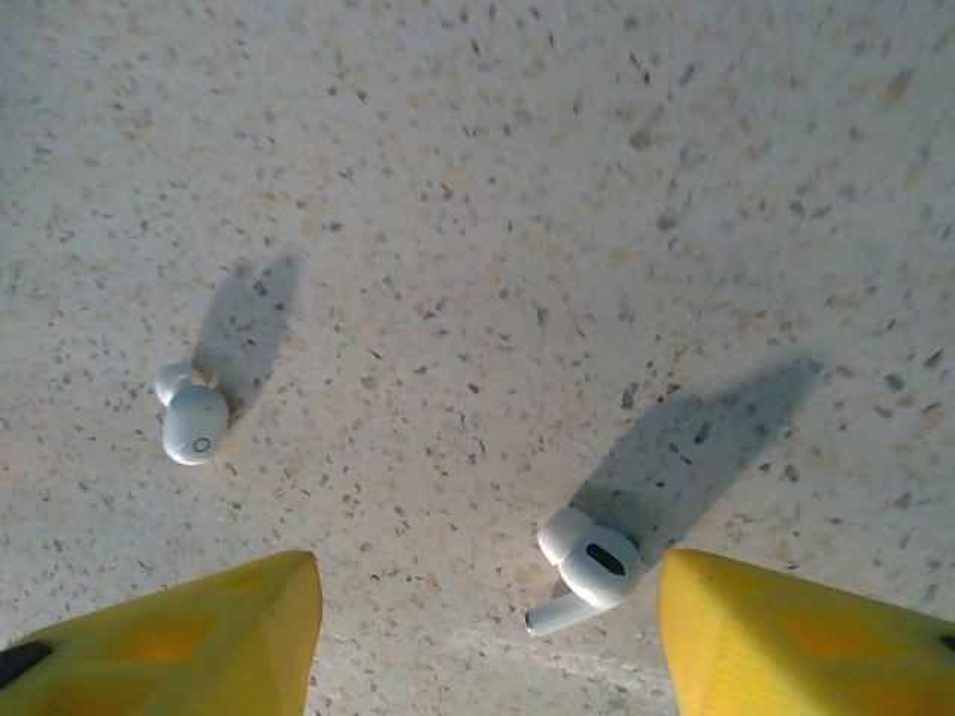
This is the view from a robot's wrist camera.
Need depth of the earbud at (197, 416) from the camera.
a. 0.151 meters
b. 0.106 meters
Answer: a
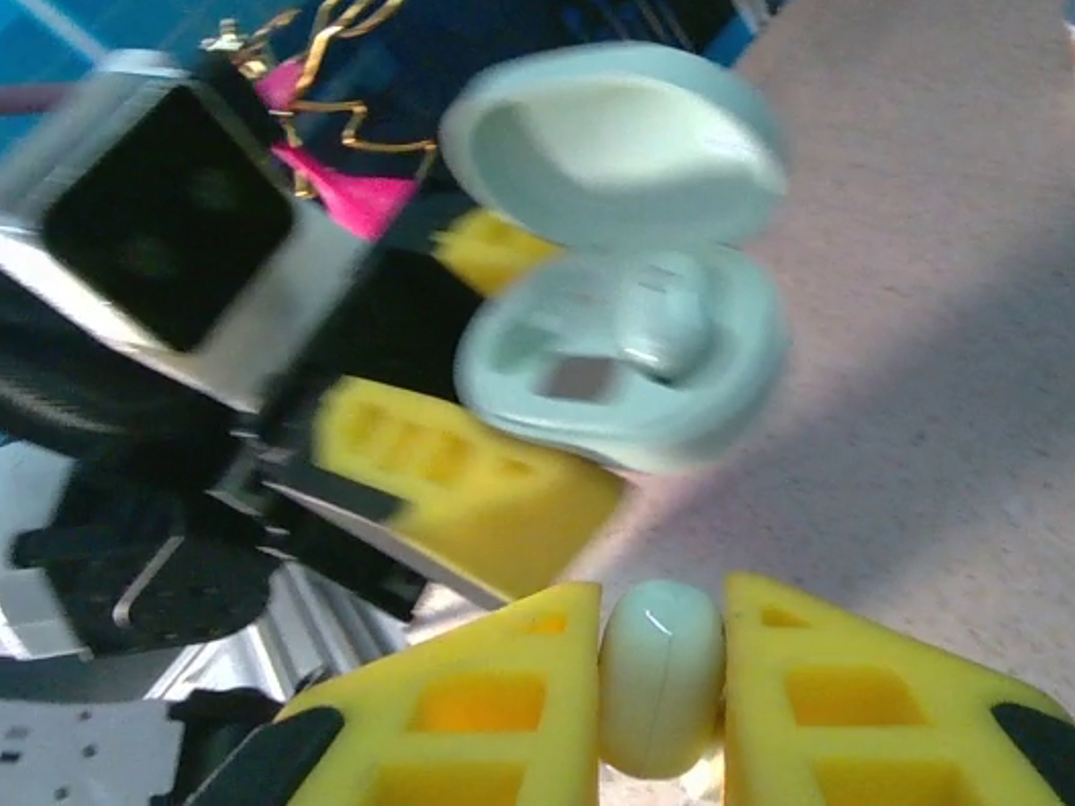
Need depth of the pale rounded charging case from the camera.
a. 0.141 meters
b. 0.080 meters
Answer: a
